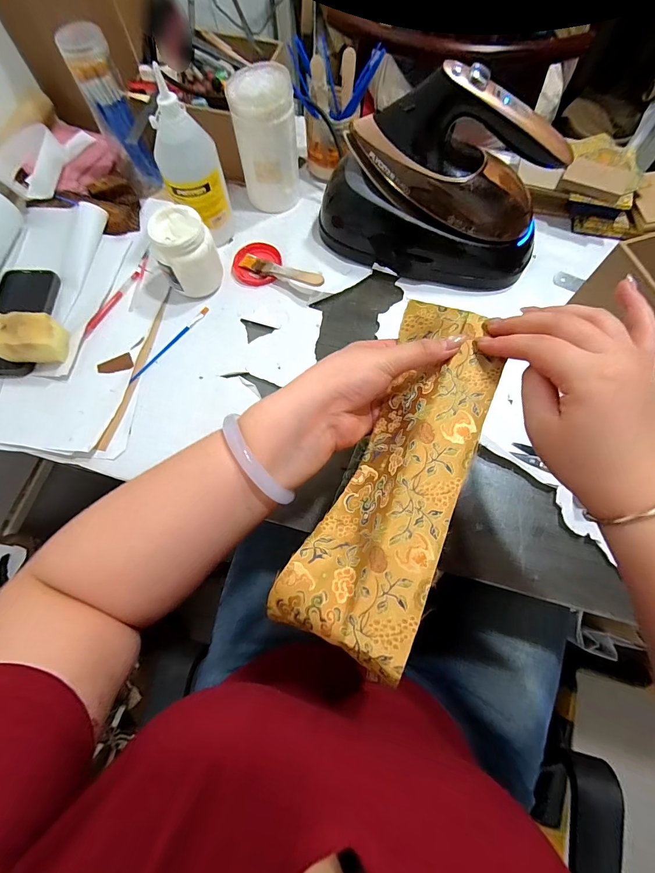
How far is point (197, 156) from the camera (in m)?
0.455
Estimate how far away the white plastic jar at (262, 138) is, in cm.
52.8
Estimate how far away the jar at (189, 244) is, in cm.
49.7
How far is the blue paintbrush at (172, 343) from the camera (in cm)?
50.4
